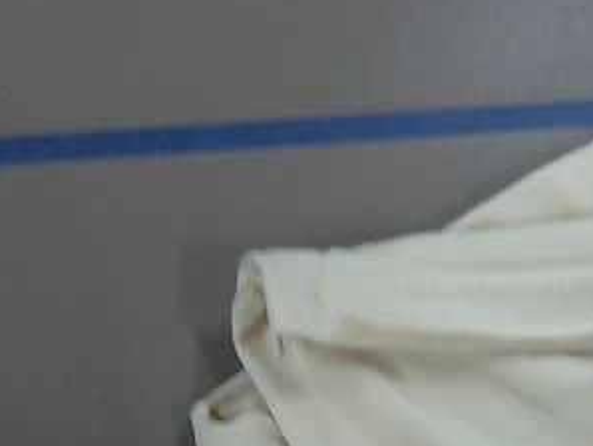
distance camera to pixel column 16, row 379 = 258 millimetres
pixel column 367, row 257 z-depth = 269 millimetres
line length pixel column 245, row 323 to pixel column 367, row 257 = 40 millimetres
